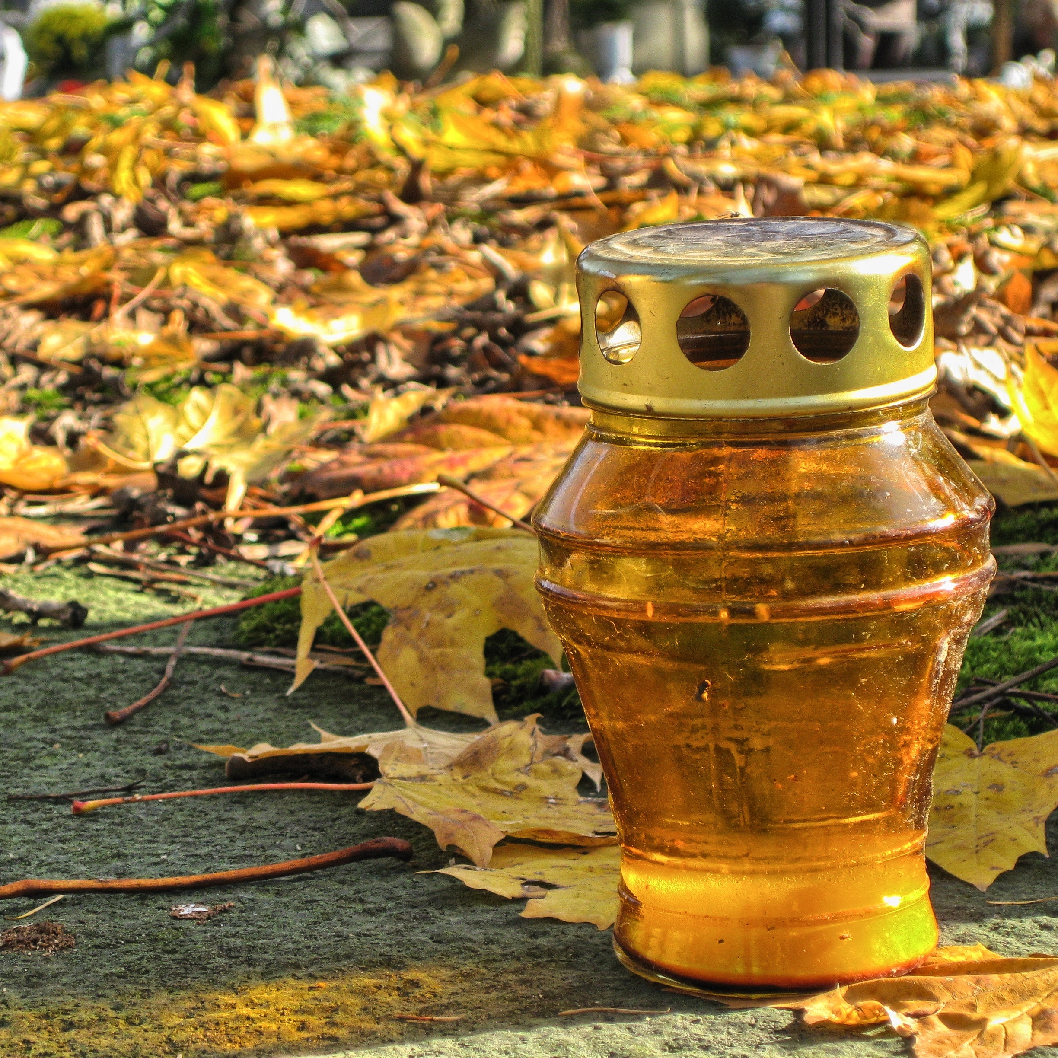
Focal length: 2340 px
The dry brown leaf at 413,741 is how far from the camera?
Around 19.7 in.
Tell me the distance from the viewpoint to the amber glass candle holder.
Around 15.0 in.
Of the gold metal lid and pixel 251,901, which lies nearer to the camera?
The gold metal lid.
How do pixel 473,447 and pixel 759,375 compare, which is closer to the camera?
Pixel 759,375.
How far does the base of glass lantern lie from the point of view of this shot?
Around 15.5 in.
From where this photo was taken, how far away is pixel 673,757?
Around 15.6 in.
